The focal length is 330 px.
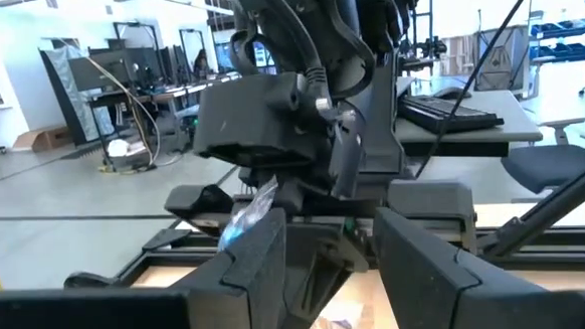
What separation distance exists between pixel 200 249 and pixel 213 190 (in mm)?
344

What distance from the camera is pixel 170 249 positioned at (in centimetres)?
52.4

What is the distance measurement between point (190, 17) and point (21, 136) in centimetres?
347.4

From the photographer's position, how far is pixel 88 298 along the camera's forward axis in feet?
0.118

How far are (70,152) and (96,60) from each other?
2131 mm

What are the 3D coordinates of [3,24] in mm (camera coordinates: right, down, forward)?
(-4349, -2105, 4904)

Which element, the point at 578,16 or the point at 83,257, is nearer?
the point at 83,257

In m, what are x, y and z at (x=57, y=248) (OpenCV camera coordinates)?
(-1.800, 0.640, 2.501)

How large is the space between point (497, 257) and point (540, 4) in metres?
4.701

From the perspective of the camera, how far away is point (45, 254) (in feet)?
8.003

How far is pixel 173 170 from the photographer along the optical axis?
3.947m

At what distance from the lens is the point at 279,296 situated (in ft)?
0.302

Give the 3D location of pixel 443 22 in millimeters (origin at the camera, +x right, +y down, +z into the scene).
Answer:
(1724, -1615, 3641)

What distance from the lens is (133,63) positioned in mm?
4137

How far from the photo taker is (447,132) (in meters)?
0.752

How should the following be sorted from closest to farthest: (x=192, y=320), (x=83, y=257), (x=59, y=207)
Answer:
(x=192, y=320) < (x=83, y=257) < (x=59, y=207)

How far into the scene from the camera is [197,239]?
541 millimetres

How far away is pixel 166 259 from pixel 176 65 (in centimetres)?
498.8

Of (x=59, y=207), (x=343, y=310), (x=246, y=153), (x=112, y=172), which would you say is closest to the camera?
(x=246, y=153)

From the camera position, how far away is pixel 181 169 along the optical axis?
3.948 metres

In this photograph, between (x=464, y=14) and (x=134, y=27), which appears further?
(x=134, y=27)

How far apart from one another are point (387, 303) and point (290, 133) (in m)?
0.308

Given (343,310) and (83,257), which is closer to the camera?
(343,310)
